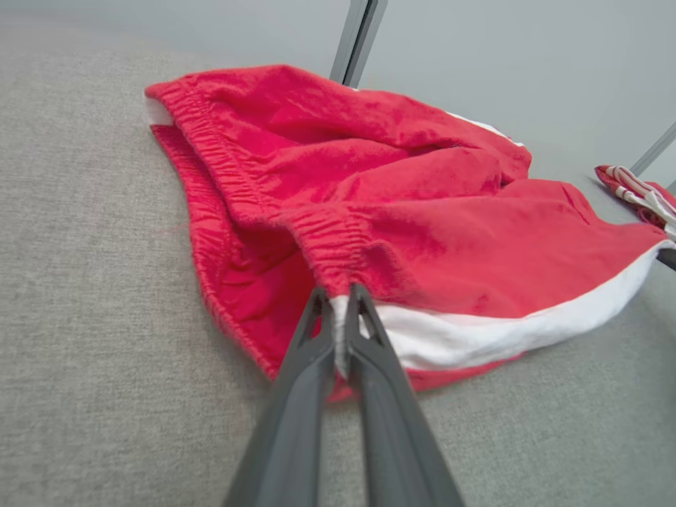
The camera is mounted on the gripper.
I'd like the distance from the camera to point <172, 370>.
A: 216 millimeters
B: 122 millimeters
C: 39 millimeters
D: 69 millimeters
B

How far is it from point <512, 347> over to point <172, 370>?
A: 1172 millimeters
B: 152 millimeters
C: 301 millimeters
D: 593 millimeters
B

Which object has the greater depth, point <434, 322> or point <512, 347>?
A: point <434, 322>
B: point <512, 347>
B

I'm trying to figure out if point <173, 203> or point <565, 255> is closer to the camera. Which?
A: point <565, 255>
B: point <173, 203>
B

